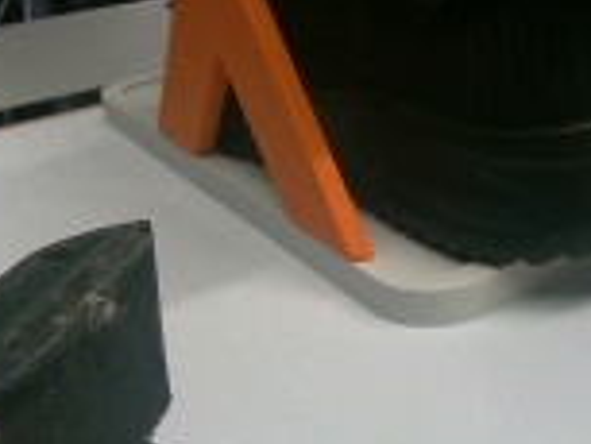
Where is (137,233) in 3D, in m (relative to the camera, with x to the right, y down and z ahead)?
(-0.017, 0.001, 0.101)

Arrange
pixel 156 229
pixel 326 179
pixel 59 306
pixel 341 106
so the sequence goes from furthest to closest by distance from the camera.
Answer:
1. pixel 156 229
2. pixel 341 106
3. pixel 326 179
4. pixel 59 306

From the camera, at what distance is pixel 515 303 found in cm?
23.8

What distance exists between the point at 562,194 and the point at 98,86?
1.72 meters

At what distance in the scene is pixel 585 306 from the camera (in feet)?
0.76

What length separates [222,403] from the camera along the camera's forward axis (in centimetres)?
21.6

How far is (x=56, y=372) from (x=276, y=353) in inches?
6.08

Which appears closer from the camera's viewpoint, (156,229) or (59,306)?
(59,306)

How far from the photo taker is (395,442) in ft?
0.64

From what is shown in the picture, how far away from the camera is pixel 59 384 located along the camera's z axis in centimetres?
8.2

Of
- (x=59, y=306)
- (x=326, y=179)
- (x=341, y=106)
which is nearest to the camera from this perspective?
(x=59, y=306)

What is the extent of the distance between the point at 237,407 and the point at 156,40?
173.9 cm

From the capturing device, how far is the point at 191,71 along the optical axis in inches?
11.91

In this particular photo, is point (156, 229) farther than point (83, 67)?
No

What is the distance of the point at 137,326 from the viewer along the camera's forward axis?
0.10 meters

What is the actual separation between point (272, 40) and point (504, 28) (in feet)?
0.23

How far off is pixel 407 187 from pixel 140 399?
0.542ft

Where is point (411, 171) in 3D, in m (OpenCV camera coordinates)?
(0.035, -0.015, 0.248)

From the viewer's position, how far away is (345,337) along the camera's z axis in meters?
0.24

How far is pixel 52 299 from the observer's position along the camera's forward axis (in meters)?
0.09

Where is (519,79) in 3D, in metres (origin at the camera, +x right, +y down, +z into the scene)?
(0.061, -0.039, 0.222)

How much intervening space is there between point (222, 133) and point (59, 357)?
0.831ft
